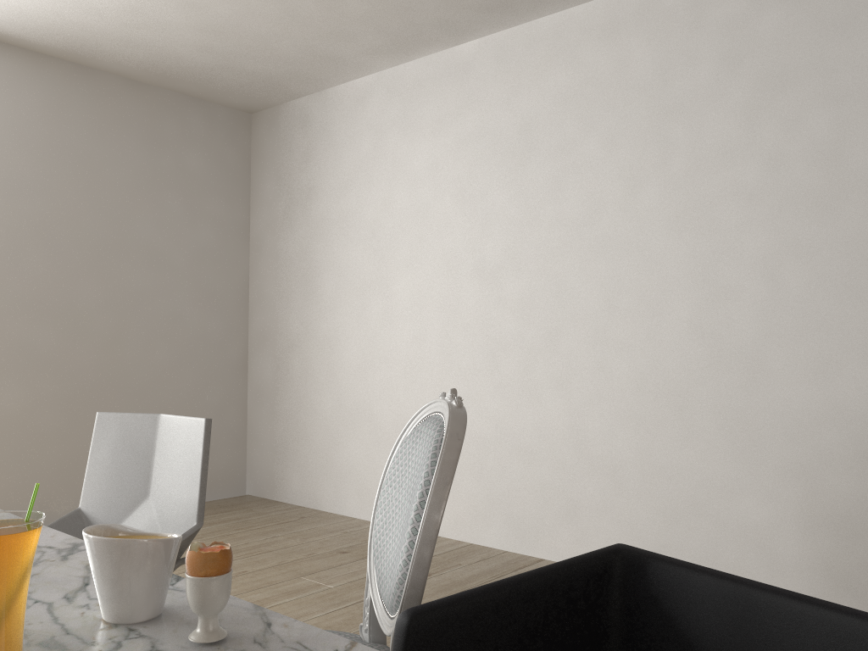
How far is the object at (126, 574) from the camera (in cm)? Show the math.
Edges: (120, 524), (120, 623)
Physical span ≈ 12.1 cm
Span in pixels = 623 − 524 = 99 px
Focal length ≈ 750 px
Distance = focal length × physical span ÷ span in pixels = 750 × 12.1 ÷ 99 = 91.7 cm
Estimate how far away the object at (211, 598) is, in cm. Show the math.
Edges: (209, 544), (208, 643)
Physical span ≈ 10.7 cm
Span in pixels = √((209 − 208)² + (643 − 544)²) = 99 px
Distance = focal length × physical span ÷ span in pixels = 750 × 10.7 ÷ 99 = 81.1 cm
